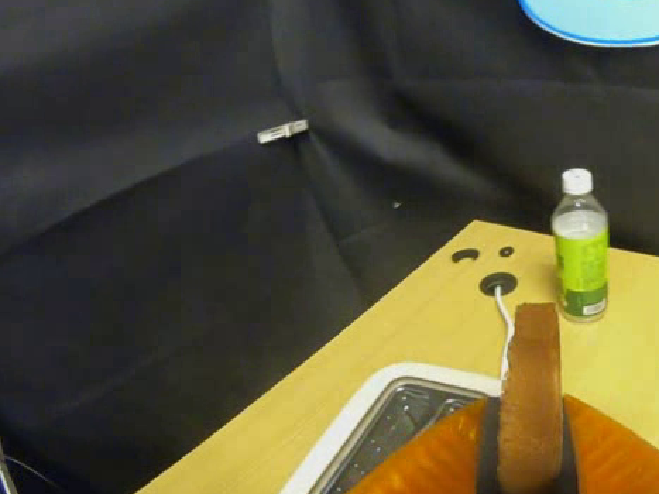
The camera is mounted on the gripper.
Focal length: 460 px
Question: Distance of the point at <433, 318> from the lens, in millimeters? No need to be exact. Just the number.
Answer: 619

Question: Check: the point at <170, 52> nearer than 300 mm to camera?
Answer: no

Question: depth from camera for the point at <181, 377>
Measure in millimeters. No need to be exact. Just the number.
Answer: 828

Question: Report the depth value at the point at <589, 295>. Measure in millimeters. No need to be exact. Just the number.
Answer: 475

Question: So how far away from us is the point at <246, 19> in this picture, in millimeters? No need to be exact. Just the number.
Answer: 790

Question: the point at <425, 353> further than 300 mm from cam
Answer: yes

